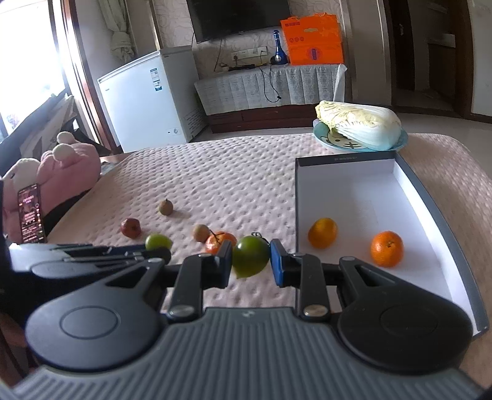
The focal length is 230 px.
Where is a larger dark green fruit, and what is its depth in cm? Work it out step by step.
Pixel: (251, 250)
Endpoints: (251, 235), (251, 276)
Span in pixels = 276 − 235 = 41 px
Real span ≈ 2.5 cm
Depth = focal length × real span / span in pixels = 230 × 2.5 / 41 = 14.0 cm
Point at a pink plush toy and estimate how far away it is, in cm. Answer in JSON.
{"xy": [69, 170], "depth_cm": 44.2}
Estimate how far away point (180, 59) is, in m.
1.71
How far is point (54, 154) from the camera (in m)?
0.41
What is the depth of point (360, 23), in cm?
139.9
